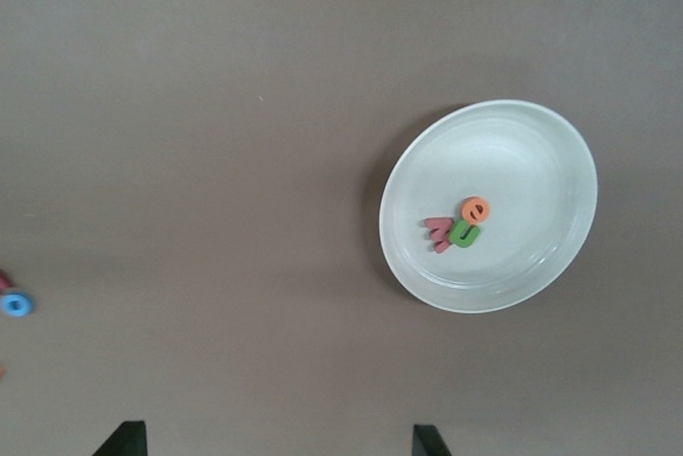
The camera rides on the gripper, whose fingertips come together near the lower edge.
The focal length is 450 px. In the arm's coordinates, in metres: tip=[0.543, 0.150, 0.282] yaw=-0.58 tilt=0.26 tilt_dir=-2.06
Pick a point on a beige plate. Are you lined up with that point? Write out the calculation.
Beige plate: pixel (531, 151)
Going straight down, the gripper lands at: (291, 222)
Error right in the image ≈ 0.218 m
Error up in the image ≈ 0.065 m
Image right, in the arm's axes = (cos(yaw), sin(yaw)) = (cos(-0.58), sin(-0.58)) = (0.836, -0.548)
Image up, in the arm's axes = (-sin(yaw), cos(yaw)) = (0.548, 0.836)
Move = error right × image right + error up × image up = 0.218 × (0.836, -0.548) + 0.065 × (0.548, 0.836) = (0.218, -0.065) m
Target = tip + move = (0.543, 0.150) + (0.218, -0.065) = (0.761, 0.085) m
Distance to move = √(0.218² + (-0.065)²) = 0.227 m
Lined up (within 0.02 m)? 0.227 ≥ 0.02, so no
